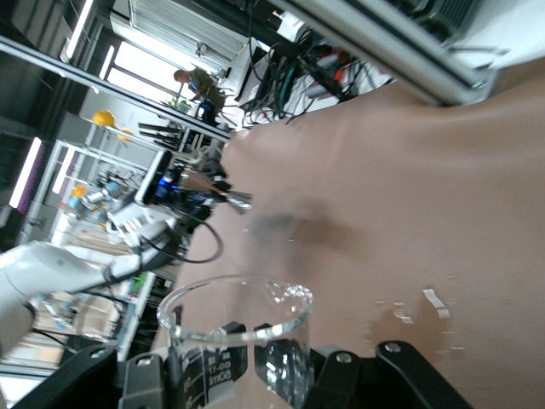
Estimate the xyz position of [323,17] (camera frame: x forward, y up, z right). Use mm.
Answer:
(295, 170, 44)

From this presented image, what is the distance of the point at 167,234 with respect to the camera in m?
0.523

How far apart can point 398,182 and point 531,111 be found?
0.155 meters

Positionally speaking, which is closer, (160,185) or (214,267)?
(160,185)

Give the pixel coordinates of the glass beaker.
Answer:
(239, 336)

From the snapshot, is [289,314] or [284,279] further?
[284,279]

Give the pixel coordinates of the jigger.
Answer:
(230,198)

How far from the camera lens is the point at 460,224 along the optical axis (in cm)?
32.4

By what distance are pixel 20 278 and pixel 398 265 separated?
558mm

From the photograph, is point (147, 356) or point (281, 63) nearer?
point (147, 356)

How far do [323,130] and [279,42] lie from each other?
1.018 feet

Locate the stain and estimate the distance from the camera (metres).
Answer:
(408, 319), 0.342 metres

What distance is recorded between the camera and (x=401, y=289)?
1.189ft

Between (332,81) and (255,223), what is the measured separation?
0.377m

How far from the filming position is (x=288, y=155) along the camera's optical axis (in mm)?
788

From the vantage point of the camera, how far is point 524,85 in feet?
1.015

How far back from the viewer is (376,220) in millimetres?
436

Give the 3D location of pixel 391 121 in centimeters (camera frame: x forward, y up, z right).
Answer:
(47.0, 12.1, 16.7)

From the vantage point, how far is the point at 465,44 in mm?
412

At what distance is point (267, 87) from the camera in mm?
1047
